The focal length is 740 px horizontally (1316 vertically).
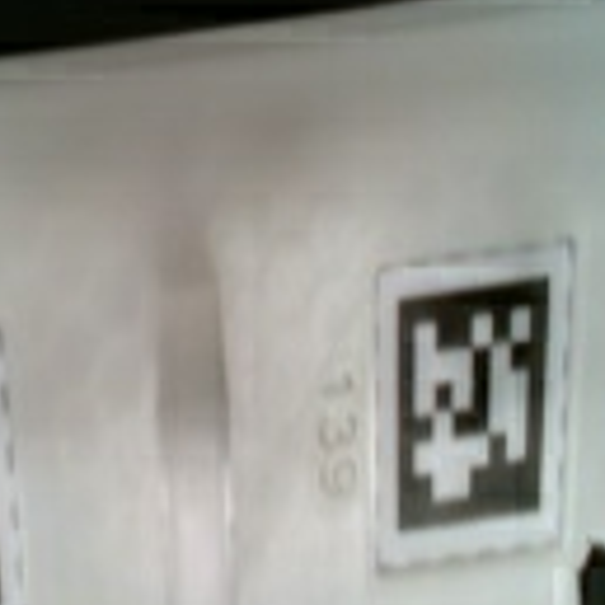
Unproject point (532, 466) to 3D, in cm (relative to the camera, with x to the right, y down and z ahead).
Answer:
(3.1, 1.3, 10.7)

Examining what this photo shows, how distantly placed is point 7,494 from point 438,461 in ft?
0.19

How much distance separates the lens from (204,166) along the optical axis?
92 mm

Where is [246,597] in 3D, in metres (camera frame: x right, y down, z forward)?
(-0.008, 0.023, 0.105)

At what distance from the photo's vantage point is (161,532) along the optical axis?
10.1cm

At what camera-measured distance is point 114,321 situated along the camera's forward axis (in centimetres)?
9.4

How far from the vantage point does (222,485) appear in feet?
0.27

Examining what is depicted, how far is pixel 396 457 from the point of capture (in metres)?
0.10

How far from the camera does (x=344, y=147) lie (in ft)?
0.31

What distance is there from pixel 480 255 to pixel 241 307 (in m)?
0.03

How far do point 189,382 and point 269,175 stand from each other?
0.065 ft

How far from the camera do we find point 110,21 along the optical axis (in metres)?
0.10

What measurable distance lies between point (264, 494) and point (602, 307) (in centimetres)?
4.7

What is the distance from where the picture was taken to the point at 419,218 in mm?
97

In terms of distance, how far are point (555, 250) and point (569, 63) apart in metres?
0.01

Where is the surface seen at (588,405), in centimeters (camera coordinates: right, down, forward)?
(3.9, 0.8, 10.7)

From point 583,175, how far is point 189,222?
1.99 inches

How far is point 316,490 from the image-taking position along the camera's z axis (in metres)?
0.10
